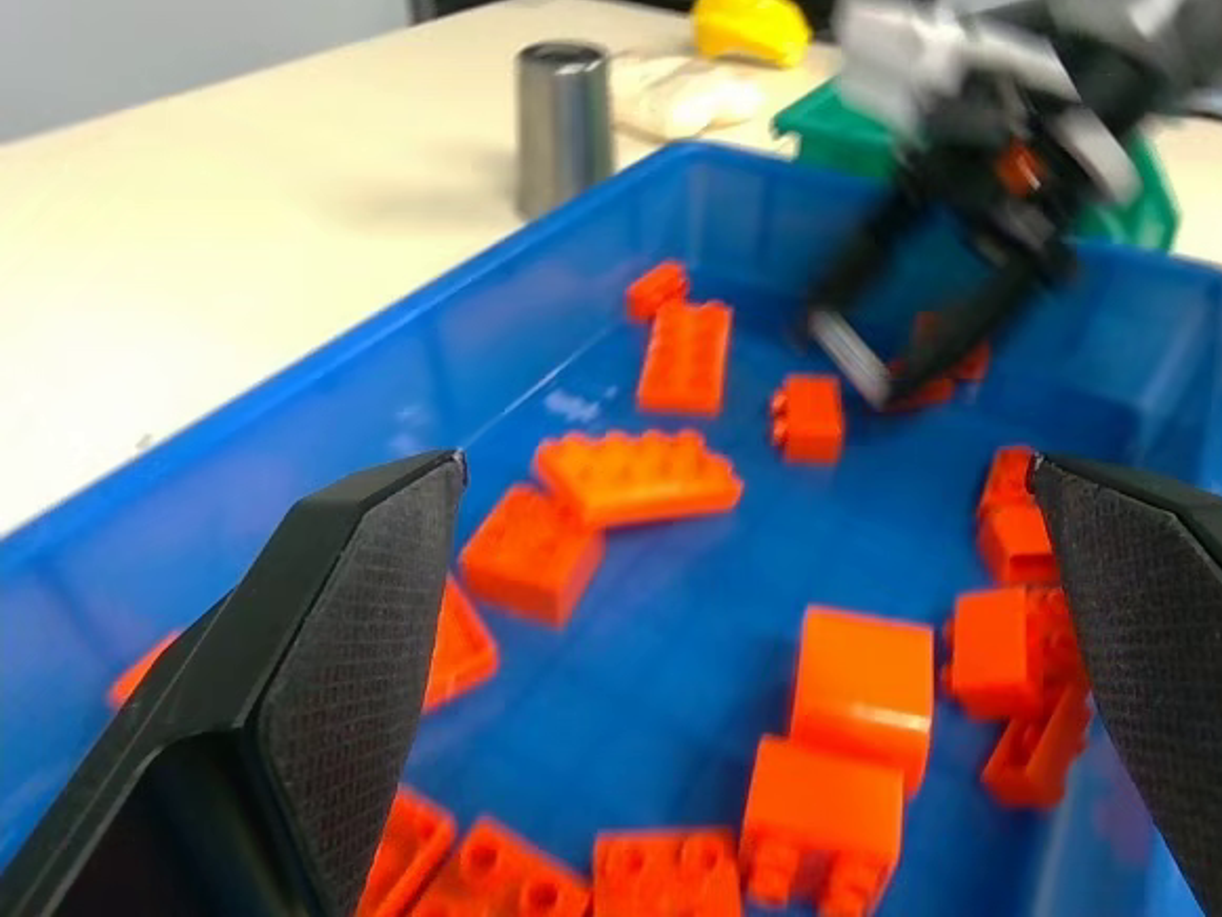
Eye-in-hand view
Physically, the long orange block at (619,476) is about 2.3 inches in length.
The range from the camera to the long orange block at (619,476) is 9.5 inches.
